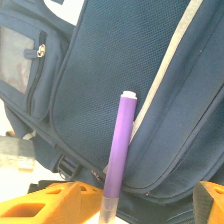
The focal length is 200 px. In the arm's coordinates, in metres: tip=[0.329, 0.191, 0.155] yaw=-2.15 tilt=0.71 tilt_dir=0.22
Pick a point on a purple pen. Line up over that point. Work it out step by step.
Purple pen: pixel (117, 151)
Where the gripper would land: (190, 161)
Offset right in the picture: about -0.063 m
Offset up in the picture: about 0.004 m
Picture right, in the arm's axes = (cos(yaw), sin(yaw)) = (cos(-2.15), sin(-2.15)) = (-0.547, -0.837)
Picture up, in the arm's axes = (-sin(yaw), cos(yaw)) = (0.837, -0.547)
Move = offset right * picture right + offset up * picture up = -0.063 * (-0.547, -0.837) + 0.004 * (0.837, -0.547) = (0.038, 0.051) m
Target = tip + move = (0.329, 0.191) + (0.038, 0.051) = (0.367, 0.242) m
Distance to move = sqrt(0.038^2 + 0.051^2) = 0.064 m
Already lined up (within 0.02 m)? 0.064 >= 0.02, so no
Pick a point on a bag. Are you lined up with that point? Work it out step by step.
Bag: pixel (204, 75)
Where the gripper would land: (190, 161)
Offset right in the picture: about 0.012 m
Offset up in the picture: about 0.068 m
Picture right, in the arm's axes = (cos(yaw), sin(yaw)) = (cos(-2.15), sin(-2.15)) = (-0.547, -0.837)
Picture up, in the arm's axes = (-sin(yaw), cos(yaw)) = (0.837, -0.547)
Move = offset right * picture right + offset up * picture up = 0.012 * (-0.547, -0.837) + 0.068 * (0.837, -0.547) = (0.050, -0.047) m
Target = tip + move = (0.329, 0.191) + (0.050, -0.047) = (0.379, 0.144) m
Distance to move = sqrt(0.050^2 + (-0.047)^2) = 0.069 m
Lined up (within 0.02 m)? 0.069 >= 0.02, so no
